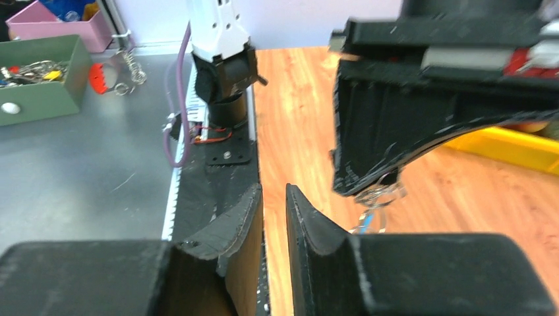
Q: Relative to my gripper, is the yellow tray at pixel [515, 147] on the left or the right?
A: right
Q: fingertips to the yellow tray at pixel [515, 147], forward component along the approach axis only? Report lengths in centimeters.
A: 19.3 cm
